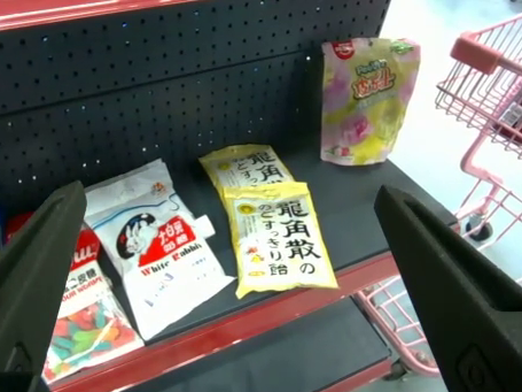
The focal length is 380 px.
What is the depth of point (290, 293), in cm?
48.6
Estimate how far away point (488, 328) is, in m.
0.077
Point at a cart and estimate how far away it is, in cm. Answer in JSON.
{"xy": [492, 98], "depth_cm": 57.8}
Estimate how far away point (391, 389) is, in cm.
89.0
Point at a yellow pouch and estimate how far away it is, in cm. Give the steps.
Position in the image: (282, 259)
Edge pixels: (233, 244), (320, 232)
Size in pixels = √((320 − 233)² + (244 − 232)²) = 88 px
Physical size ≈ 12.3 cm
Distance = focal length × physical size / size in pixels = 380 × 12.3 / 88 = 53.1 cm
